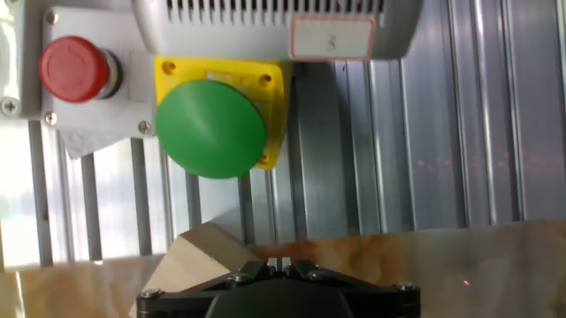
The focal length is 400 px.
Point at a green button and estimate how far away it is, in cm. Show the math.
Position in the image: (209, 123)
Edge pixels: (171, 90), (249, 169)
Apparent size = √((249 - 171)² + (169 - 90)²) = 111 px
Actual size ≈ 5.8 cm
Distance = focal length × actual size / apparent size = 400 × 5.8 / 111 = 20.9 cm
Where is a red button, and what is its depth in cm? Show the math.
Position in the image: (73, 65)
Edge pixels: (49, 45), (97, 94)
Apparent size = √((97 - 49)² + (94 - 45)²) = 69 px
Actual size ≈ 3.3 cm
Distance = focal length × actual size / apparent size = 400 × 3.3 / 69 = 19.1 cm
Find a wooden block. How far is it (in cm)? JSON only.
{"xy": [205, 255], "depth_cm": 23.1}
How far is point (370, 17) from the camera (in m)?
0.11
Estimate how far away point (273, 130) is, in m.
0.23
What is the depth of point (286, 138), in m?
0.30
